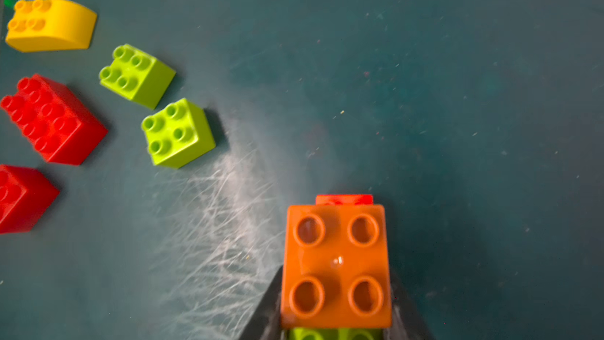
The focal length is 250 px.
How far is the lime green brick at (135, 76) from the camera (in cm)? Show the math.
Actual size ≈ 3.4 cm
Edges: (124, 97), (148, 54)
Size in the image = √((148 - 124)² + (97 - 54)²) = 49 px
Depth = focal length · actual size / size in the image = 250 · 3.4 / 49 = 17.3 cm
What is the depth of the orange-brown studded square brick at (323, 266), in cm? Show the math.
Actual size ≈ 2.9 cm
Edges: (284, 266), (388, 266)
Size in the image = 388 - 284 = 104 px
Depth = focal length · actual size / size in the image = 250 · 2.9 / 104 = 7.0 cm
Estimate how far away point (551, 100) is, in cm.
15.8
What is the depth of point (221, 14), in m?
0.208
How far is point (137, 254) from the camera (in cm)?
16.8
